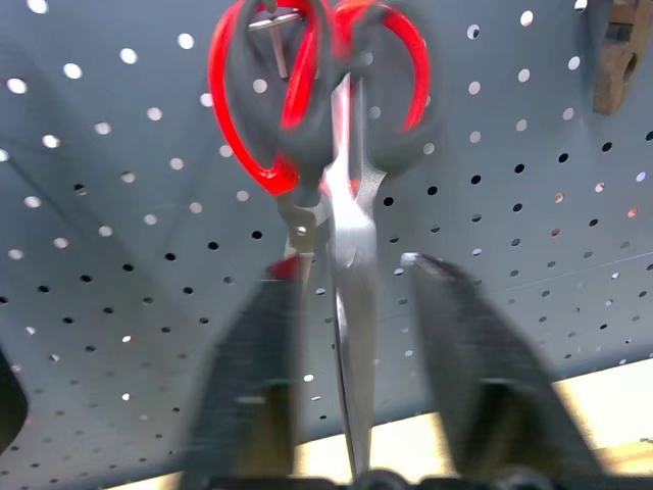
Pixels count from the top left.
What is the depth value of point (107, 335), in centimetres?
About 24.9 centimetres
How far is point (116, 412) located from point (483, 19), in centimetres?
About 32.9 centimetres
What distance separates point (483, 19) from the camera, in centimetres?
About 18.3 centimetres
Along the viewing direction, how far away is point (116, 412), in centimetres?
About 28.4 centimetres
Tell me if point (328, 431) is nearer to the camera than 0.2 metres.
No
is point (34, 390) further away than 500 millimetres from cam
No
